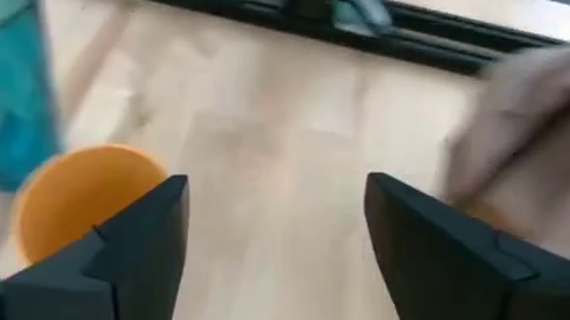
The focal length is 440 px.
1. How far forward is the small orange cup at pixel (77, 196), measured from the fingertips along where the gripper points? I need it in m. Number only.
0.101
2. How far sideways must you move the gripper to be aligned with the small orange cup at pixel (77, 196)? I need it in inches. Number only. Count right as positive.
-3.6
